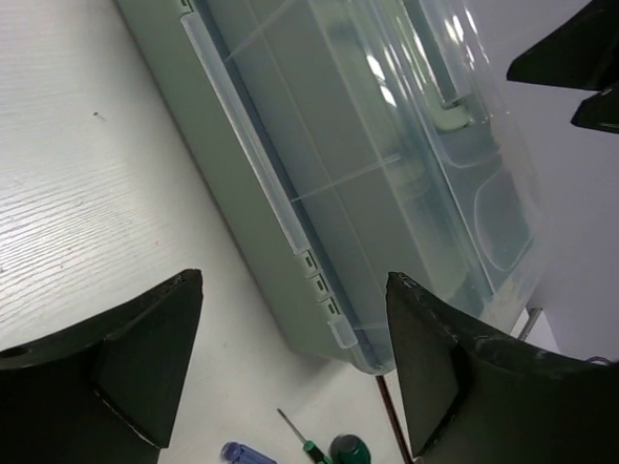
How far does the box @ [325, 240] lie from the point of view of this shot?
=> 27.6 cm.
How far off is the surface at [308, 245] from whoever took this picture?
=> 27.8 cm.
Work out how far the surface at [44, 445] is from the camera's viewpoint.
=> 6.6 cm.
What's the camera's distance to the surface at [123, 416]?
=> 8.9 cm.
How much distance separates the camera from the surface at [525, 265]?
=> 32.1 cm.
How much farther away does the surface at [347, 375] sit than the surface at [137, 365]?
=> 36.1 cm.
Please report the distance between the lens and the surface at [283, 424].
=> 39.4 cm.
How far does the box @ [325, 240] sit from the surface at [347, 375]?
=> 23.9 cm.
